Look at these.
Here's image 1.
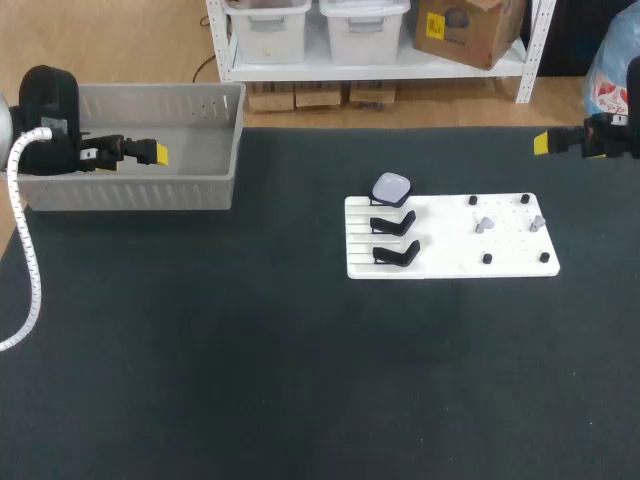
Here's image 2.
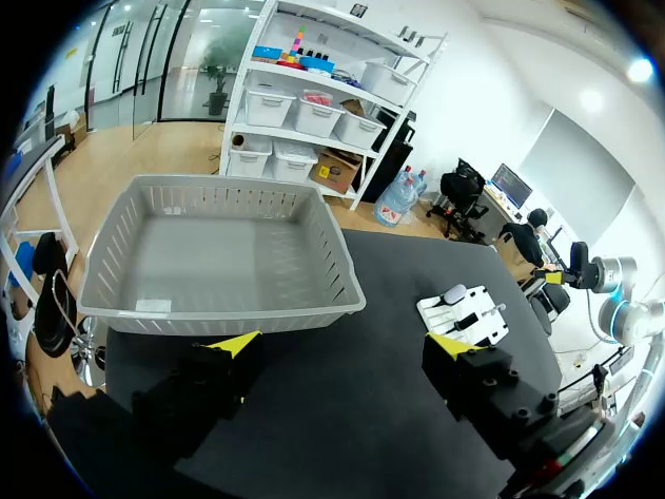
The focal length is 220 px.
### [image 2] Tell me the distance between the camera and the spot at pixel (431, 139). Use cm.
In camera coordinates, the spot at pixel (431, 139) has a depth of 202.6 cm.

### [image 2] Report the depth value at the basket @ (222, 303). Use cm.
Along the camera's viewing axis, the basket @ (222, 303) is 26.6 cm out.

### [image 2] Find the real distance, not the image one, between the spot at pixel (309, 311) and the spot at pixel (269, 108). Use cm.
The spot at pixel (309, 311) and the spot at pixel (269, 108) sit about 132.6 cm from each other.

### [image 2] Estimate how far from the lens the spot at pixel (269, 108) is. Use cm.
The spot at pixel (269, 108) appears at a camera distance of 111.0 cm.

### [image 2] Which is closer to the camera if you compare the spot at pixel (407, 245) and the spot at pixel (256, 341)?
Of the two, the spot at pixel (407, 245) and the spot at pixel (256, 341), the one nearest the camera is the spot at pixel (256, 341).

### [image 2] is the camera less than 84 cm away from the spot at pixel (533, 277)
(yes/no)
No

